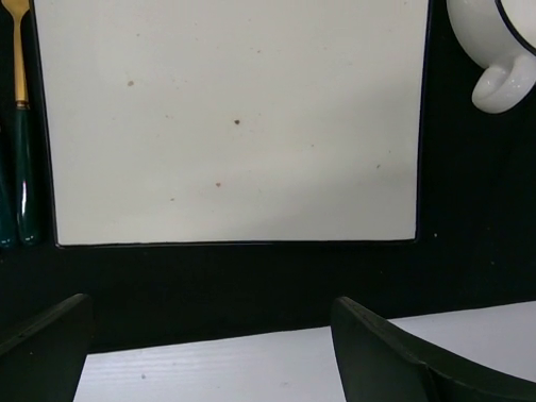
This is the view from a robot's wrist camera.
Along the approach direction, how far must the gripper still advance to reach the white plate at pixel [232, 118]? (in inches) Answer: 5.2 inches.
